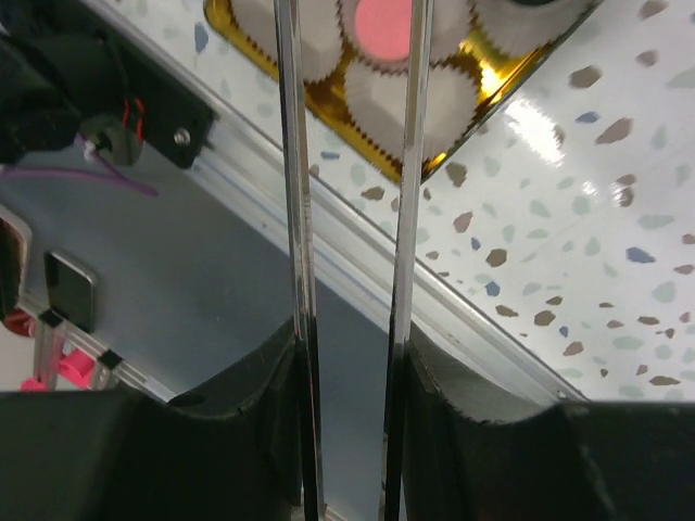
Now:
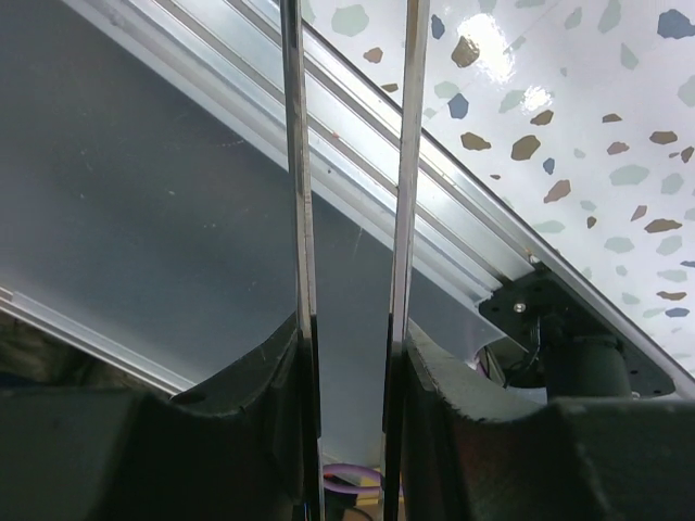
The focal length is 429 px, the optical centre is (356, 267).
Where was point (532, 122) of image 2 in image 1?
[547, 302]
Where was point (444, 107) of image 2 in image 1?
[482, 289]
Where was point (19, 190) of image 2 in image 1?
[174, 309]
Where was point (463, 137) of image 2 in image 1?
[497, 307]
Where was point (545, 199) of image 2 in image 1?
[564, 353]
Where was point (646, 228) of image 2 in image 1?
[650, 381]
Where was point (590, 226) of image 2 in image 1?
[603, 375]
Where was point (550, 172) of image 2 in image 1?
[565, 335]
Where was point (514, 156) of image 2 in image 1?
[536, 323]
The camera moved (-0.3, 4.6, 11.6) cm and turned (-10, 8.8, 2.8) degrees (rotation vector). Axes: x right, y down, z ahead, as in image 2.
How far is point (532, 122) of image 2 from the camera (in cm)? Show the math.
Same point in image 1: (547, 302)
Lens distortion: small
Corrected for the turn = (547, 302) rotated by (10, -8.8, -2.8) degrees = (472, 220)
Parallax in y = 220 - 122 = 98 px
Pixels from centre = 220 - 267 = -47 px
Depth = (focal length * move down - pixels from centre * move ahead) / parallax = (429 * 4.6 - (-47) * 11.6) / 98 = (1973.4 - (-545.2)) / 98 = 2518.6 / 98 = 25.7 cm
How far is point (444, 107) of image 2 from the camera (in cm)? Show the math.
Same point in image 1: (482, 289)
Lens distortion: small
Corrected for the turn = (482, 289) rotated by (10, -8.8, -2.8) degrees = (413, 210)
Parallax in y = 210 - 107 = 103 px
Pixels from centre = 210 - 267 = -57 px
Depth = (focal length * move down - pixels from centre * move ahead) / parallax = (429 * 4.6 - (-57) * 11.6) / 103 = (1973.4 - (-661.2)) / 103 = 2634.6 / 103 = 25.6 cm
